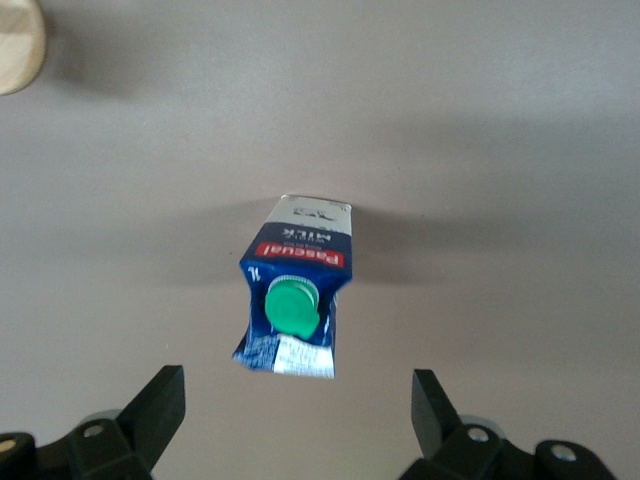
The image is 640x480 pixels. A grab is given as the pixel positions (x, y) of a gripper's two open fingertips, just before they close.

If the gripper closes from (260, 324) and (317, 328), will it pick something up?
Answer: No

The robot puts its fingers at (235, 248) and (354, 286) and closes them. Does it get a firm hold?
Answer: Yes

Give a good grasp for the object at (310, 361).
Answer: [[239, 293], [354, 310]]

